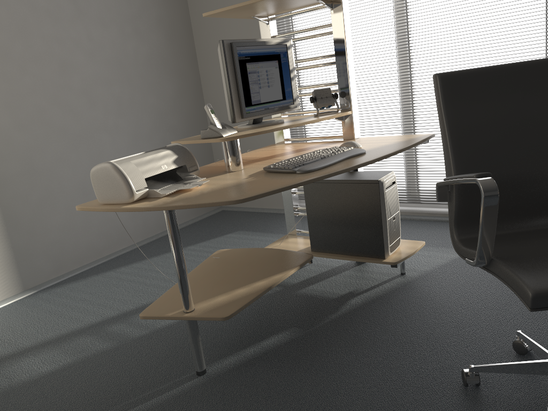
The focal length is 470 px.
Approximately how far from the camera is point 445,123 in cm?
156

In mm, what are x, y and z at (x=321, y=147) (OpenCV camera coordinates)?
(249, -305, 2494)

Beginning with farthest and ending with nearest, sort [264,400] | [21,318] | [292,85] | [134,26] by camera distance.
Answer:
[134,26], [21,318], [292,85], [264,400]

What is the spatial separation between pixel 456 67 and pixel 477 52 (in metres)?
0.21

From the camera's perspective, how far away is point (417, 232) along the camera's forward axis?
10.4 feet

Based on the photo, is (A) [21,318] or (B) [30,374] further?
(A) [21,318]

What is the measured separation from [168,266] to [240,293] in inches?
54.7

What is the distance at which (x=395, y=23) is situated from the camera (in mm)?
3319

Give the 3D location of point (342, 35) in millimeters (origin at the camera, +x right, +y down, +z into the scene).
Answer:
(361, -893, 2494)

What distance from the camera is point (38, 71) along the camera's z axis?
10.1ft

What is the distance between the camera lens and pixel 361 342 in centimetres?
198

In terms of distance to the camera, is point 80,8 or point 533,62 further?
point 80,8

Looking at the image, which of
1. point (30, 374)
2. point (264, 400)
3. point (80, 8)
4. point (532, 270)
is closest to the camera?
point (532, 270)

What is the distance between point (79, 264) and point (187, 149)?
1746 millimetres

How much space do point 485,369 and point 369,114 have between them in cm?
240

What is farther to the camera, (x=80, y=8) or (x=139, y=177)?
(x=80, y=8)

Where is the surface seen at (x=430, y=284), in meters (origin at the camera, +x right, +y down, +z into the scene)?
(0.80, 0.40, 2.41)

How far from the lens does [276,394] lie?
68.0 inches

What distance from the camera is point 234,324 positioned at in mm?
2283

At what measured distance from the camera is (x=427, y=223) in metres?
3.34

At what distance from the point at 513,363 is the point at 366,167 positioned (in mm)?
2370

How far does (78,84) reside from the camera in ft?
10.8

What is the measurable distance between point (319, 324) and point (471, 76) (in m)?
1.23
